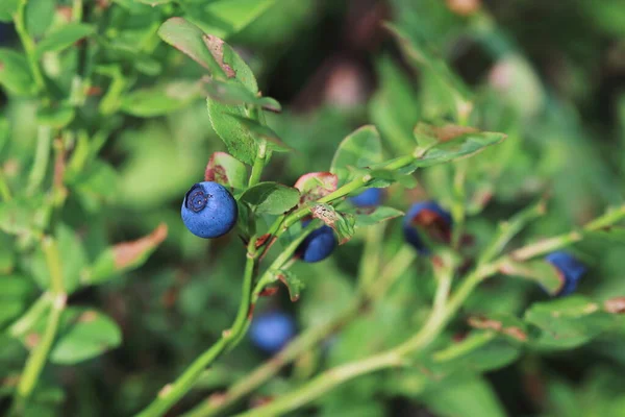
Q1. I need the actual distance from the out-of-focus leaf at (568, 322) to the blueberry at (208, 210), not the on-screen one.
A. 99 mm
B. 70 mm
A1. B

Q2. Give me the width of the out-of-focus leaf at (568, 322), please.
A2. 9 mm

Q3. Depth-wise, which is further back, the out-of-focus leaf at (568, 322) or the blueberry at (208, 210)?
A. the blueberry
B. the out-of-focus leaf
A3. B

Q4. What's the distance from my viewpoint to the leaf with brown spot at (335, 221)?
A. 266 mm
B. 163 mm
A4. B

